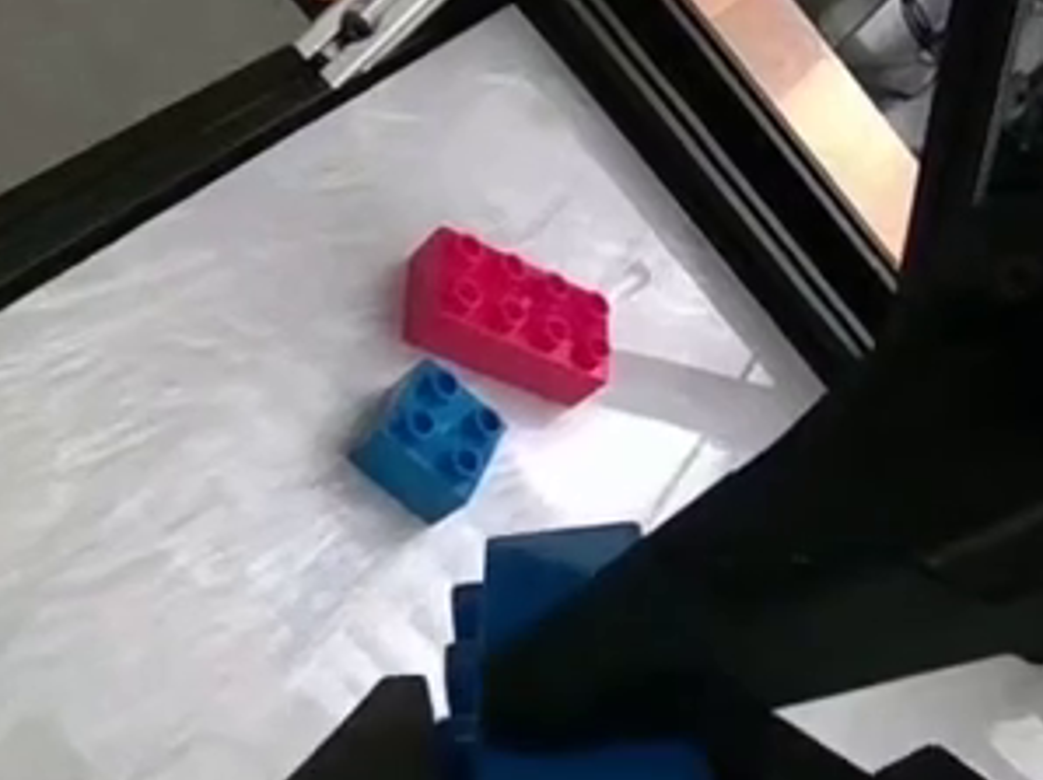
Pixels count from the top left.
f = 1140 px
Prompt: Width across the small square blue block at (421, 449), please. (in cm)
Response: My estimate is 3.3 centimeters.

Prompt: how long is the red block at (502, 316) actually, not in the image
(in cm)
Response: Estimated 6.7 centimeters.

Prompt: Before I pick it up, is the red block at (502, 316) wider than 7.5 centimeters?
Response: No.

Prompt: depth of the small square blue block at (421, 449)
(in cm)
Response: Somewhere near 30.9 centimeters.

